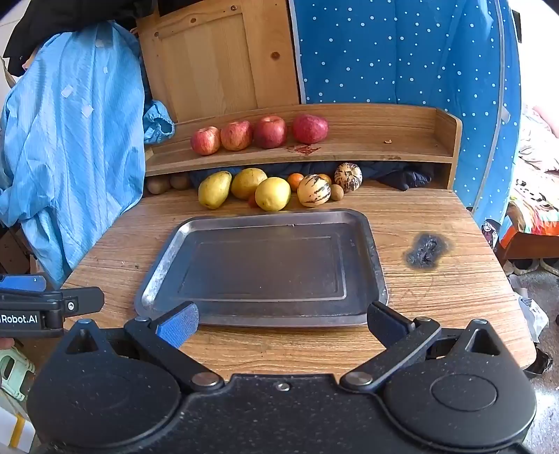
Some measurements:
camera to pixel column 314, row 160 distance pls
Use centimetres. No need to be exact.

44 centimetres

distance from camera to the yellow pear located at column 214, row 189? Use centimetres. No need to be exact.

44 centimetres

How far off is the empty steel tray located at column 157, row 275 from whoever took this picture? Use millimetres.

331 millimetres

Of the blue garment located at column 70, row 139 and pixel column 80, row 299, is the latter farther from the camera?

no

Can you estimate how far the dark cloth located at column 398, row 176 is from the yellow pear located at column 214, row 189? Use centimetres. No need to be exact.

33 centimetres

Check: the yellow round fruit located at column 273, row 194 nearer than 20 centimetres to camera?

no

